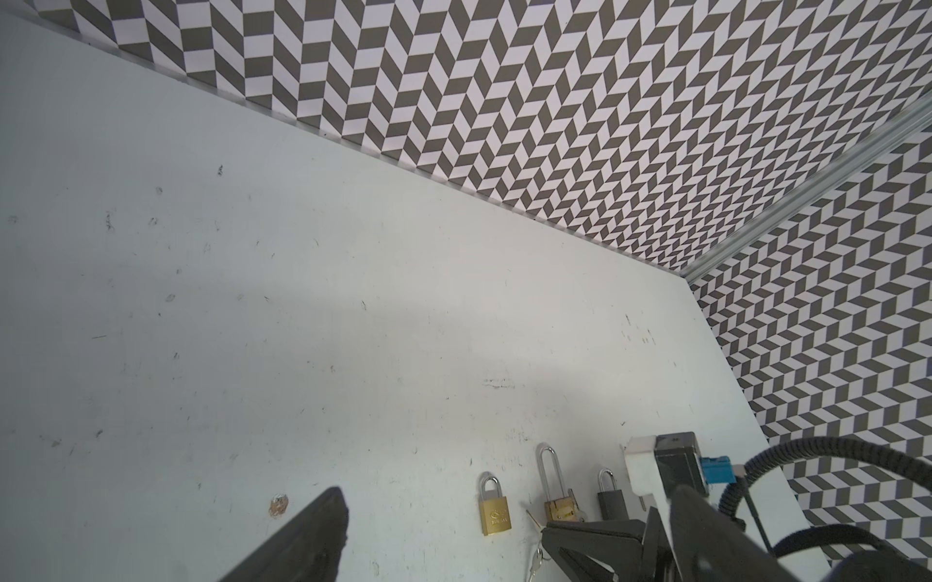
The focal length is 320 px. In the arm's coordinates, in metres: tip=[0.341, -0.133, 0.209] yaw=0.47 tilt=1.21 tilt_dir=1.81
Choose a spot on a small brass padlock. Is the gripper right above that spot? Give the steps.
Small brass padlock: at (493, 514)
Going straight down, the gripper lands at: (359, 562)
Error right in the image ≈ 0.100 m
Error up in the image ≈ 0.034 m
Image right, in the arm's axes = (cos(yaw), sin(yaw)) = (cos(0.47), sin(0.47)) = (0.892, 0.453)
Image up, in the arm's axes = (-sin(yaw), cos(yaw)) = (-0.453, 0.892)
Move = error right · image right + error up · image up = 0.100 · (0.892, 0.453) + 0.034 · (-0.453, 0.892) = (0.074, 0.076) m
New position = tip + move = (0.341, -0.133) + (0.074, 0.076) = (0.415, -0.057) m
Distance to move = √(0.074² + 0.076²) = 0.106 m
Lined up (within 0.02 m)? 0.106 ≥ 0.02, so no
